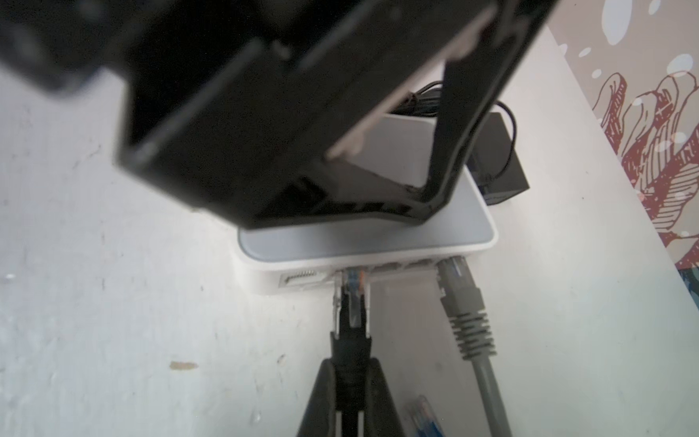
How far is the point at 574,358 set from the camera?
167mm

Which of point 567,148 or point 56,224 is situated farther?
point 567,148

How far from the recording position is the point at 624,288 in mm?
216

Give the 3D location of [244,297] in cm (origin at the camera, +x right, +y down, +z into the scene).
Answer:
(-4.1, 2.9, 10.3)

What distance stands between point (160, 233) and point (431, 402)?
0.429 feet

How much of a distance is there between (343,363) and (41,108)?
0.448 feet

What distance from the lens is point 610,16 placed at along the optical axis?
1.041 ft

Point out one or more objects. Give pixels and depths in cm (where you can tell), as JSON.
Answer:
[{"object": "switch", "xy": [342, 239]}, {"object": "black Ethernet plug", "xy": [350, 314], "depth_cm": 9.0}]

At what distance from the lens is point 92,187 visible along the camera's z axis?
0.312ft

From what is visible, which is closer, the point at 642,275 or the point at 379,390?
the point at 379,390

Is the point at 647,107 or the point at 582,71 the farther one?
the point at 582,71

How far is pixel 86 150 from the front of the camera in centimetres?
9.8

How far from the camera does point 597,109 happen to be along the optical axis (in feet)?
1.101

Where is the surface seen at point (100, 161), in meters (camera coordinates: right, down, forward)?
(-0.092, -0.020, 0.099)

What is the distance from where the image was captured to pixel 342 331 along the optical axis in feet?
0.290

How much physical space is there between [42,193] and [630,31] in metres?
0.514

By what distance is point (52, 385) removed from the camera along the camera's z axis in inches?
3.01
